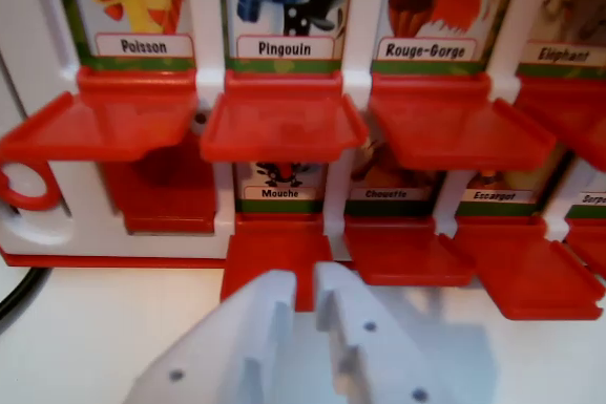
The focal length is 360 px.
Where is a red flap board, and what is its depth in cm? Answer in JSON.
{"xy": [441, 123], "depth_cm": 6.6}
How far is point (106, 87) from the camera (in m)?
0.078
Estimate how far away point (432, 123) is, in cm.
6.6
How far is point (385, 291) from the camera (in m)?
0.125
